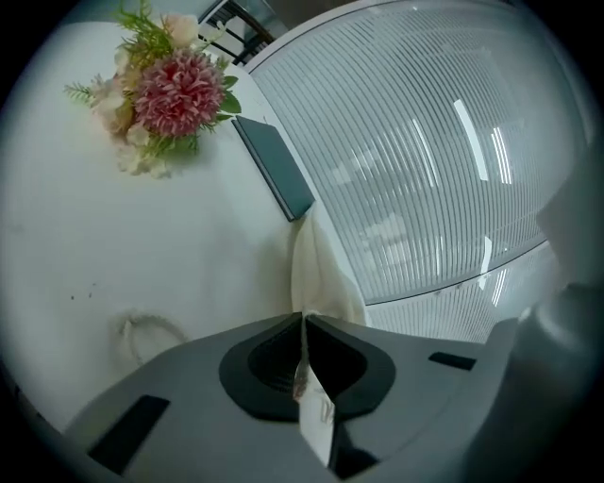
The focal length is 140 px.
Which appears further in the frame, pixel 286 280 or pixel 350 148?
pixel 350 148

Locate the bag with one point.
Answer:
(323, 270)

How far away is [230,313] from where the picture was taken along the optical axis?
0.114 meters

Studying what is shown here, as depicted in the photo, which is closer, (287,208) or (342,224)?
(287,208)

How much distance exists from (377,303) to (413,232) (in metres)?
0.339

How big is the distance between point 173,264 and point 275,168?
0.724ft

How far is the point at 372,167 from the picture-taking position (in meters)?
0.369

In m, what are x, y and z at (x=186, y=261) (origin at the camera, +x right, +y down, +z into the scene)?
(-0.092, 0.015, 0.097)

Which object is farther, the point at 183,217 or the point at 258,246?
the point at 258,246

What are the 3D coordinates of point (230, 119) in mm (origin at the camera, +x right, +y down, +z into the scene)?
(-120, -214, 185)

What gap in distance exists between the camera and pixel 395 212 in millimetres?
398

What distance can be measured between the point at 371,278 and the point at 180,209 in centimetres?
59.9

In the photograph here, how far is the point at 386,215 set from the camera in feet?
1.353

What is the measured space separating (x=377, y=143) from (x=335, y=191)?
0.644ft

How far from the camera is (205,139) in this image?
0.137 metres

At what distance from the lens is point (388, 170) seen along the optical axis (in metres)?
0.356

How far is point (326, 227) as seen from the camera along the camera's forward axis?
1.330 ft

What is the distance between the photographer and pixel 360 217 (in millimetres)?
445
